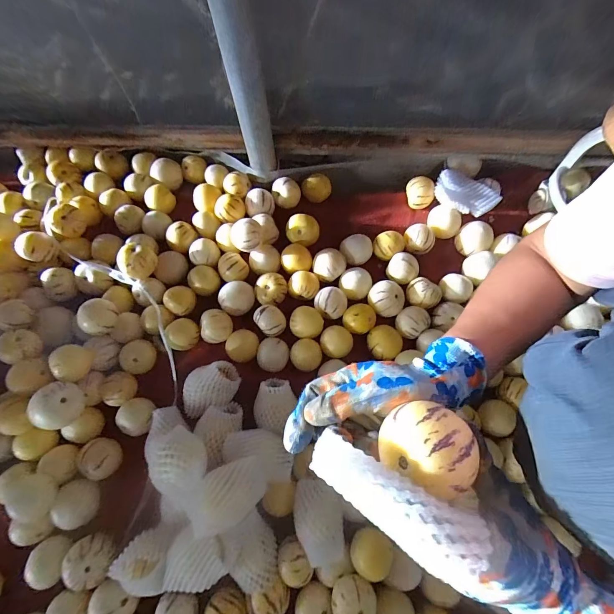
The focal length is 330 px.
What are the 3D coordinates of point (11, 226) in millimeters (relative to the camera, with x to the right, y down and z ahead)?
(-509, -139, 564)

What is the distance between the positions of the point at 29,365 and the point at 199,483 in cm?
31.8

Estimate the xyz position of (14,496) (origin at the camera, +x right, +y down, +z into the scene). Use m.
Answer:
(-0.383, 0.247, 0.429)

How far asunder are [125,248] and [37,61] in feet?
1.244

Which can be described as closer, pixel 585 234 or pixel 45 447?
pixel 585 234

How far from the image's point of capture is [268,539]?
1.421ft

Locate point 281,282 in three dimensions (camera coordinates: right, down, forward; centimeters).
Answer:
(-4.3, -4.1, 55.2)

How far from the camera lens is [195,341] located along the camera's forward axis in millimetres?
537

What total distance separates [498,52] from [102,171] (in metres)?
0.826

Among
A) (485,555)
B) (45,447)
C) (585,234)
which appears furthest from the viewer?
(45,447)

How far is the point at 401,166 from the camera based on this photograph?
0.673 metres

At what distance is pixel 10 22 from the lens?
515 millimetres

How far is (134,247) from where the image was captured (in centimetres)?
52.6

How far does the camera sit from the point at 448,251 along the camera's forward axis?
2.016 ft

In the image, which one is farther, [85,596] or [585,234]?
[85,596]

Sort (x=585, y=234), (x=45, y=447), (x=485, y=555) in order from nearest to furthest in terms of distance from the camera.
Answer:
(x=485, y=555), (x=585, y=234), (x=45, y=447)

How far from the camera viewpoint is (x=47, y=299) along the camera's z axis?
1.841 feet

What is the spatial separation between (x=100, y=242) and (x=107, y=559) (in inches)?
18.81

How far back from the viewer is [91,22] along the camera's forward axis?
0.489 metres

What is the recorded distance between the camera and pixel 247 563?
41.1cm

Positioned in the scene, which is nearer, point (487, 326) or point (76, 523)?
point (487, 326)

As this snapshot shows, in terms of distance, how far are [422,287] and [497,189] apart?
24.8 centimetres

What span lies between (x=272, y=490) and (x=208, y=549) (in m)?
0.100
